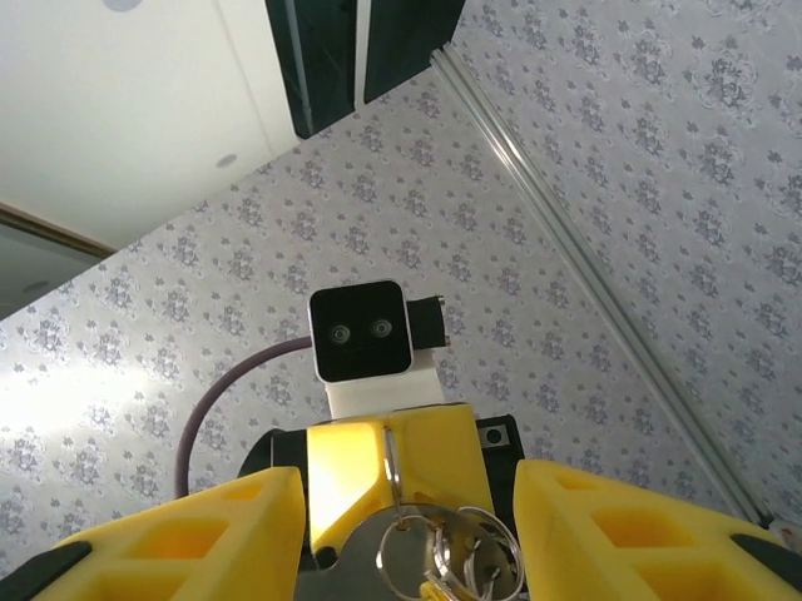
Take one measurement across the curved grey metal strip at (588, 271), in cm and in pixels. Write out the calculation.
True span ≈ 96.0 cm
Endpoints: (438, 50), (761, 525)
Span in the image = √((761 - 438)² + (525 - 50)²) = 574 px
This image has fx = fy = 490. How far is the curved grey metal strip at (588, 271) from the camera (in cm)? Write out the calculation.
Distance = focal length · true span / span in the image = 490 · 96.0 / 574 = 82.0 cm
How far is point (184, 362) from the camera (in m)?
0.74
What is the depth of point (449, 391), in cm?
79.0
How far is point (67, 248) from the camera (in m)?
2.69
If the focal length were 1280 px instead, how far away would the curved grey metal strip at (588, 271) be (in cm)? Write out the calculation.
Distance = focal length · true span / span in the image = 1280 · 96.0 / 574 = 214.1 cm
